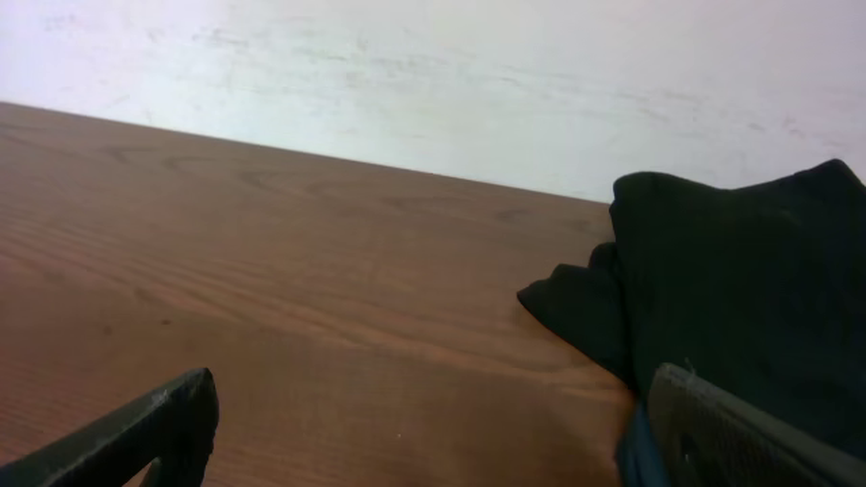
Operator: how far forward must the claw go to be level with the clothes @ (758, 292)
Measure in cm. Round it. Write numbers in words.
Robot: twenty-four centimetres
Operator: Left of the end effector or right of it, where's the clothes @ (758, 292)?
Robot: right
